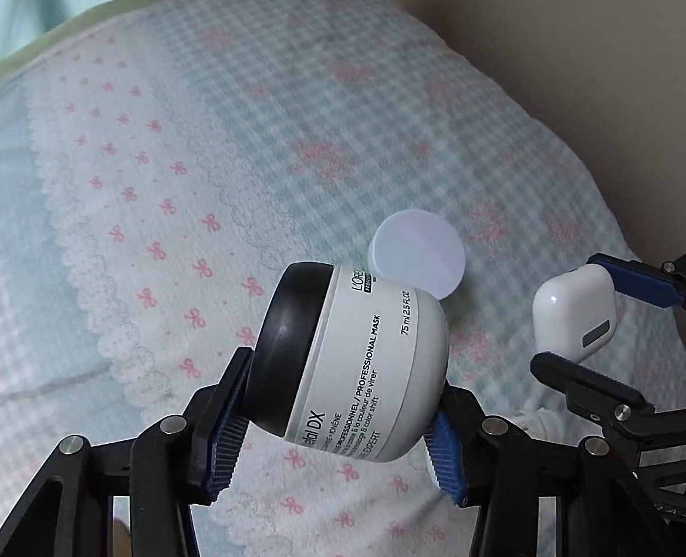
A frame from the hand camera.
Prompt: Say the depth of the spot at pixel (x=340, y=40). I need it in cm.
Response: It's roughly 35 centimetres from the lens.

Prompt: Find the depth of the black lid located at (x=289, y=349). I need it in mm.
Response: The camera is 86 millimetres from the black lid located at (x=289, y=349).

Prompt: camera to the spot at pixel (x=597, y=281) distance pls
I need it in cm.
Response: Roughly 15 centimetres.

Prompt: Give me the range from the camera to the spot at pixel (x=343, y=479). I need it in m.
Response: Close to 0.23 metres.

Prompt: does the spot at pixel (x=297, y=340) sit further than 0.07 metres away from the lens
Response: yes

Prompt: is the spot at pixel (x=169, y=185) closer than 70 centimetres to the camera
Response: yes

